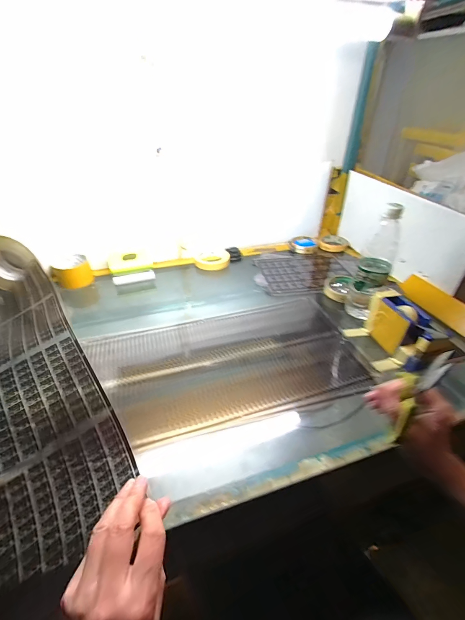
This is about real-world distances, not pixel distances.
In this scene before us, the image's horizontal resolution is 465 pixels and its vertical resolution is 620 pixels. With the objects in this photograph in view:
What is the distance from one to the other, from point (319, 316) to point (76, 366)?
0.469 metres

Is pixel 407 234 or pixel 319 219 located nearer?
pixel 407 234

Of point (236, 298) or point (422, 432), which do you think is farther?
point (236, 298)

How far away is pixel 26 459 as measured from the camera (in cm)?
33.6

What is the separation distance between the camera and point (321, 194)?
900 millimetres

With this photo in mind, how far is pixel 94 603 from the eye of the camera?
192 mm

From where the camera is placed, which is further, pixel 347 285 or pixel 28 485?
pixel 347 285

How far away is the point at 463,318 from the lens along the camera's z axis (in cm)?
61.5

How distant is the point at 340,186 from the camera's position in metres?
0.892

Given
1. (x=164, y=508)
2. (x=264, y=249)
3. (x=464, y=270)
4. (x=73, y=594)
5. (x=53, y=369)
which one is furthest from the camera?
(x=264, y=249)

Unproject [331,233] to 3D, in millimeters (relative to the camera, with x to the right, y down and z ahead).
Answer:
(345, -269, 1010)

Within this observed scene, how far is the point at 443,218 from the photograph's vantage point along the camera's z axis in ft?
1.930

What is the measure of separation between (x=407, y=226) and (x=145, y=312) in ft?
2.460

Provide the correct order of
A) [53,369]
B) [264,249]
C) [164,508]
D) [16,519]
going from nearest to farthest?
[164,508]
[16,519]
[53,369]
[264,249]

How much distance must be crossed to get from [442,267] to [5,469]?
2.748 ft

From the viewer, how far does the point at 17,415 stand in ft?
1.197

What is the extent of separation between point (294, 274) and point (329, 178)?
35.7 cm

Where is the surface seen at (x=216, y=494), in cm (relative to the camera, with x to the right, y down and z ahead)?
(-1.8, 21.6, 34.0)

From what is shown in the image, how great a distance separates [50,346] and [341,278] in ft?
2.057

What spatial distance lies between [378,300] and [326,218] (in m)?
0.536

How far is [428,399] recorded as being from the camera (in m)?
0.327

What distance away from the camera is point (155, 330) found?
627 millimetres

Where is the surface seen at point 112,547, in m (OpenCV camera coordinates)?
(-0.089, 0.175, 0.213)
